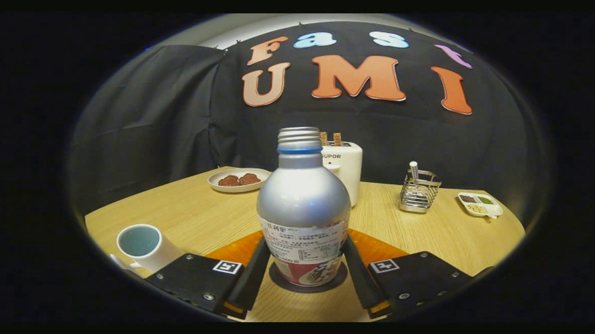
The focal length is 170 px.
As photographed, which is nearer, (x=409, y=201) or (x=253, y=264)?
(x=253, y=264)

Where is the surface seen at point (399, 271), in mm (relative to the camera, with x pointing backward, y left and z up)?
(-58, -54, -63)

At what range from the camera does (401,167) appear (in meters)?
0.578

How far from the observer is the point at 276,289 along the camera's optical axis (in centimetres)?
14.6

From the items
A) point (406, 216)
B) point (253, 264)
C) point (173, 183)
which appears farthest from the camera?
point (173, 183)

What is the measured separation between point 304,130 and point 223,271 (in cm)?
10.7

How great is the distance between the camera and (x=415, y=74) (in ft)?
1.407

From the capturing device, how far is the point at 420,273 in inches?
1.93

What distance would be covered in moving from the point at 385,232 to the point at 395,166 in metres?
0.427

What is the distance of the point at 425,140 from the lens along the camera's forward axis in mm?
500

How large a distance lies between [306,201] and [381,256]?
0.068 meters

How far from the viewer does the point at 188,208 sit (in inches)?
13.58

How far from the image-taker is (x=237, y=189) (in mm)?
450

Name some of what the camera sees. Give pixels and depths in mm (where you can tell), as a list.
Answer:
- wire holder [419, 190]
- silver metal bottle [303, 198]: 92 mm
- white toaster [346, 170]: 335 mm
- dark round coaster [283, 284]
- small divided dish [479, 204]
- white cup [145, 246]

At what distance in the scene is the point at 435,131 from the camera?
470mm

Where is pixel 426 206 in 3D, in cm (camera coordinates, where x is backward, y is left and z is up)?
(-28.8, -30.1, -10.2)

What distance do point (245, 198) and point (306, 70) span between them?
0.651 m

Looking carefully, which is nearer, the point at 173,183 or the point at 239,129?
the point at 173,183
